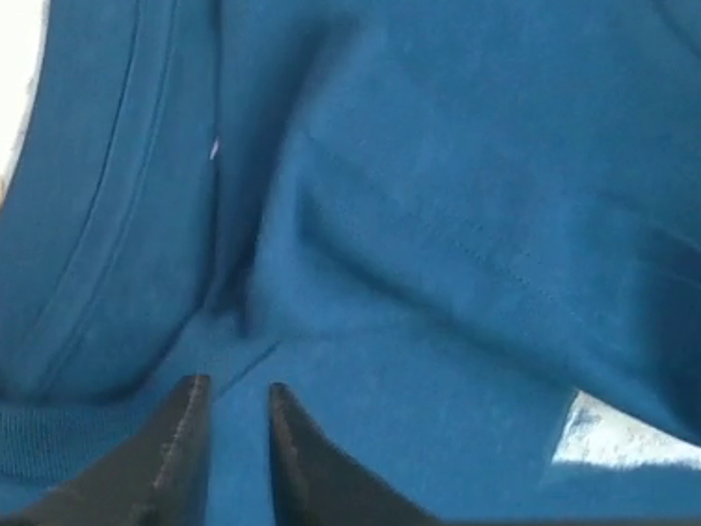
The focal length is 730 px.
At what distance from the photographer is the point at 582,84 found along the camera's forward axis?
20.8cm

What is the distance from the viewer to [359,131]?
0.571 ft

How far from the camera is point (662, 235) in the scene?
22.3 cm

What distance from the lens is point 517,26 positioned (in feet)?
0.640

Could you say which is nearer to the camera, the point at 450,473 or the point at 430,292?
the point at 430,292

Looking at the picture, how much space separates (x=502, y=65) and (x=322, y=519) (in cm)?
14.9

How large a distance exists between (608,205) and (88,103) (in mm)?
146

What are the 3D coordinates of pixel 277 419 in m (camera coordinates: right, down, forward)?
(-0.012, 0.025, 0.116)

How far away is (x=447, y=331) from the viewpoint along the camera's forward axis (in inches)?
8.12

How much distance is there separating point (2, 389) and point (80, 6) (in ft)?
0.274

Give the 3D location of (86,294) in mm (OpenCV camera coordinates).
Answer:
(-59, 7, 157)

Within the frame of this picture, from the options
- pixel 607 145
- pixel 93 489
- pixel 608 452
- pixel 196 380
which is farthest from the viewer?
pixel 608 452

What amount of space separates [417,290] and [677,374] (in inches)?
3.13

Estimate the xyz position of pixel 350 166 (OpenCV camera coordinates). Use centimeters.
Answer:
(0.0, -2.2, 17.3)

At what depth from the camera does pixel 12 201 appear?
0.489 ft

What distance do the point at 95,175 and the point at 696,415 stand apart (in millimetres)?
167

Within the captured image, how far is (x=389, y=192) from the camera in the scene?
0.180m

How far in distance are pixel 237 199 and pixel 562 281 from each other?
0.305ft

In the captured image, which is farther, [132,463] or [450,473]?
[450,473]

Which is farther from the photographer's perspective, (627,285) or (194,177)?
(627,285)

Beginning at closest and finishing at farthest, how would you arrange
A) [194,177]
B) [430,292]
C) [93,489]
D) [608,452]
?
[93,489] < [194,177] < [430,292] < [608,452]

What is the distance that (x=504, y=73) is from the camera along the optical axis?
19.7 centimetres

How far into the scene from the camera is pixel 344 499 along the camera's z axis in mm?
84
